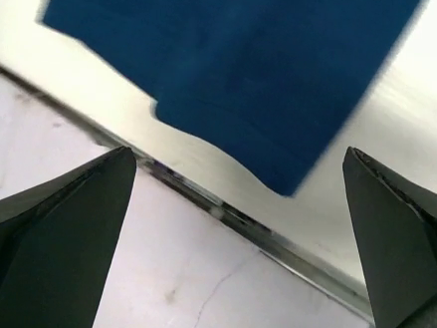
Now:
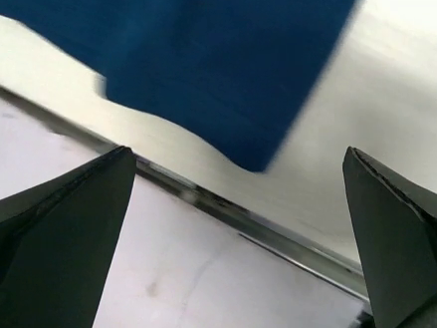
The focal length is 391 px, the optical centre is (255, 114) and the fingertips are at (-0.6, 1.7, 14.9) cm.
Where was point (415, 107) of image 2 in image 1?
[428, 161]
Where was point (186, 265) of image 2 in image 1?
[206, 276]
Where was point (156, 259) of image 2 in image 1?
[179, 269]
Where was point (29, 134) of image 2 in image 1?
[73, 143]
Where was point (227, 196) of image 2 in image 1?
[253, 216]
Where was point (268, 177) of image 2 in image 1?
[294, 202]
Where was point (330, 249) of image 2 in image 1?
[342, 272]
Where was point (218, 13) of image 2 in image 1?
[267, 54]
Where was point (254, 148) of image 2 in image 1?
[284, 174]
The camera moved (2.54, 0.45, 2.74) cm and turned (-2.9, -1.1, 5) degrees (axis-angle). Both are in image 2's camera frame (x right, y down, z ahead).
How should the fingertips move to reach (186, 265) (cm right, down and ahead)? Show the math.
Match in image 1: (206, 276)
Lens distortion: small
Without the rotation = (206, 276) rotated by (2.9, 1.1, -5) degrees = (228, 256)
Shift in x = 228 - 186 = 42 px
Pixels from centre = 228 - 255 = -27 px
Depth = (focal length · move right - pixels from centre · move ahead) / shift = (391 · 2.54 - (-27) · 2.74) / 42 = (993.14 - (-73.98)) / 42 = 1067.12 / 42 = 25.4 cm
Right of the camera = (x - centre x) · depth / focal length = (186 - 255) · 25.4 / 391 = -4.5 cm
Down from the camera = (y - centre y) · depth / focal length = (265 - 114) · 25.4 / 391 = 9.8 cm
Offset = (right, down, depth) - fingertips = (-4.5, 9.8, 25.4) - (-0.6, 1.7, 14.9) = (-3.9, 8.1, 10.5) cm
Between the fingers? no
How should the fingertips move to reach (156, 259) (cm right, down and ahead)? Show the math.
Match in image 1: (179, 269)
Lens distortion: small
Without the rotation = (179, 269) rotated by (2.9, 1.1, -5) degrees = (201, 252)
Shift in x = 201 - 156 = 45 px
Pixels from centre = 201 - 255 = -54 px
Depth = (focal length · move right - pixels from centre · move ahead) / shift = (391 · 2.54 - (-54) · 2.74) / 45 = (993.14 - (-147.96)) / 45 = 1141.1 / 45 = 25.4 cm
Right of the camera = (x - centre x) · depth / focal length = (156 - 255) · 25.4 / 391 = -6.4 cm
Down from the camera = (y - centre y) · depth / focal length = (259 - 114) · 25.4 / 391 = 9.4 cm
Offset = (right, down, depth) - fingertips = (-6.4, 9.4, 25.4) - (-0.6, 1.7, 14.9) = (-5.8, 7.7, 10.5) cm
Between the fingers? no
